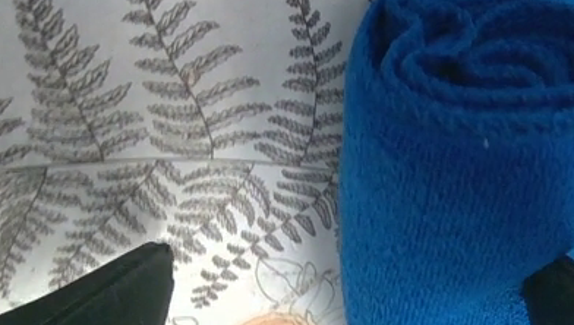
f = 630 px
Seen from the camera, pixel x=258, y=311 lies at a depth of 8 inches.
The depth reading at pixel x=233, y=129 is 6 inches.
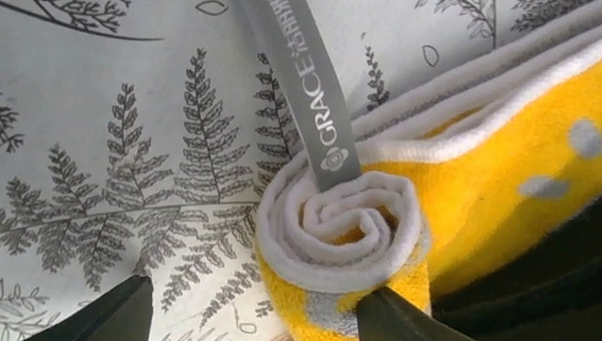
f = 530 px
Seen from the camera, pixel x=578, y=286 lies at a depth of 7 inches.
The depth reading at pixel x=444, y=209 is 6 inches.
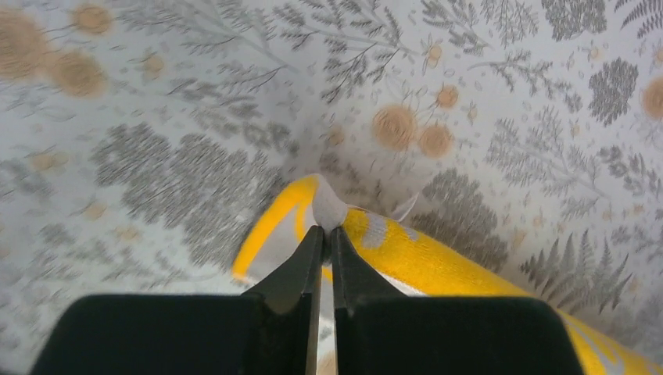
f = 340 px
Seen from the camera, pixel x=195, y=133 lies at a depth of 10 inches.
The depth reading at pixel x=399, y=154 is 12 inches.
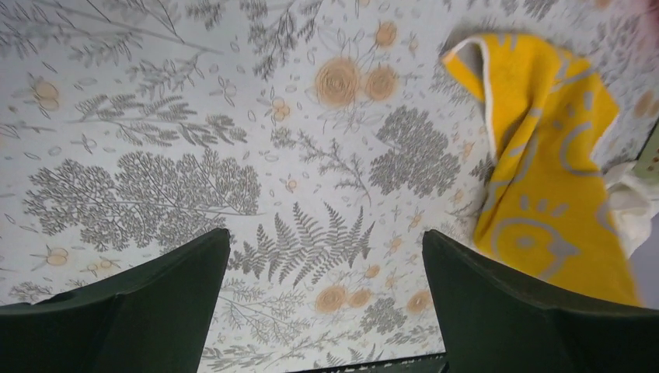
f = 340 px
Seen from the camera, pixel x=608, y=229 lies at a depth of 13 inches.
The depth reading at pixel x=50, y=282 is 10 inches.
